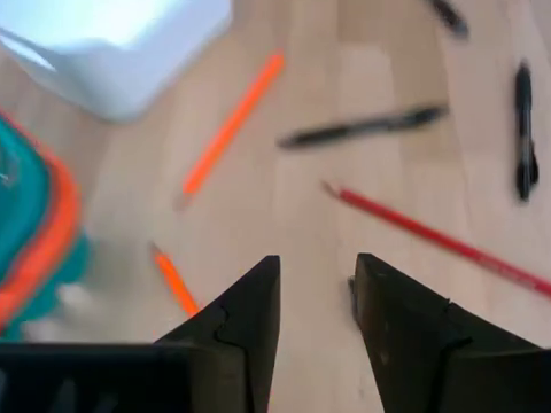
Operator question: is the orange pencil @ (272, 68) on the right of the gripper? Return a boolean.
false
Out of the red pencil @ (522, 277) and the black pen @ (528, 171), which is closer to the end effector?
the red pencil
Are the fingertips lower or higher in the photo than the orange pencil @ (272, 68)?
lower
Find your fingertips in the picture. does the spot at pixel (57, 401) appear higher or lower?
lower
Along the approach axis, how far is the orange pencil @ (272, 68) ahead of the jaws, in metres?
0.262 m
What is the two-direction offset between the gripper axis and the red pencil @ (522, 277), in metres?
0.147 m to the right, 0.065 m down
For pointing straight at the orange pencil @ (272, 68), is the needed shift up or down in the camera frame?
up
